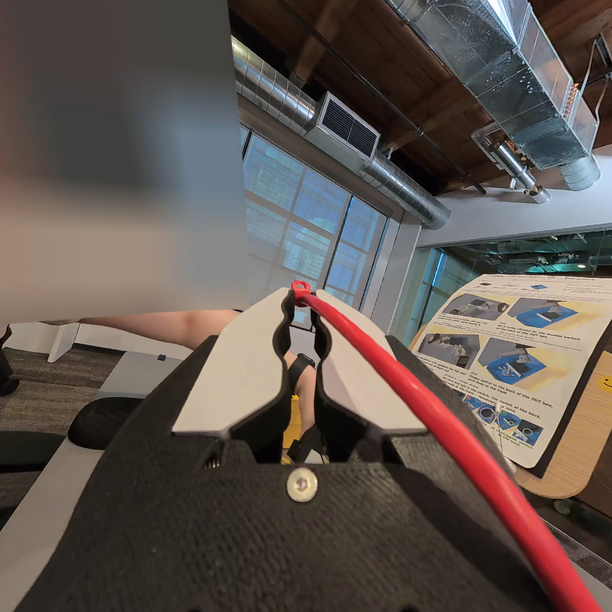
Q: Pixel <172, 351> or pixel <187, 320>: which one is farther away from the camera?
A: Pixel <172, 351>
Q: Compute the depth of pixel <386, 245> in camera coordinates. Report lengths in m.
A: 3.94m
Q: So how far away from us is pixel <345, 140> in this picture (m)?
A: 2.46m
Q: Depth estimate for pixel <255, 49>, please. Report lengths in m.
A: 2.47m
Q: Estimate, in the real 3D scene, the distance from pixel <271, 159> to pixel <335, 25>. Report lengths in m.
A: 1.35m
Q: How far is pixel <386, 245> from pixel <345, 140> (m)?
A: 1.83m
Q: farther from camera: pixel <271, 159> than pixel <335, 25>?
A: Yes
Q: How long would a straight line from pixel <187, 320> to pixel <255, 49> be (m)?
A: 3.23m
